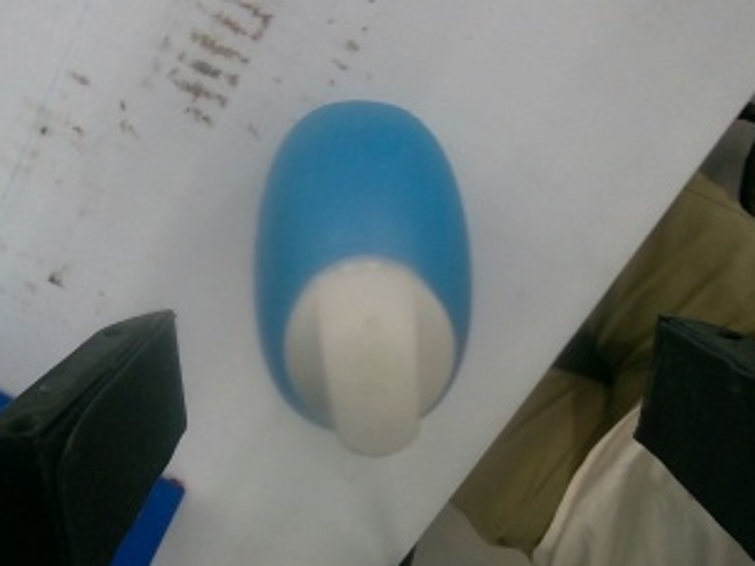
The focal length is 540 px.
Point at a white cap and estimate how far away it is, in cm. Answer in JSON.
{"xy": [370, 345], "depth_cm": 9.4}
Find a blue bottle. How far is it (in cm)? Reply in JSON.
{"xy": [362, 263], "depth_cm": 10.5}
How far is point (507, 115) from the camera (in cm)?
27.3
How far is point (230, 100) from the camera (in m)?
0.27
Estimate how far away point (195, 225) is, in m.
0.28
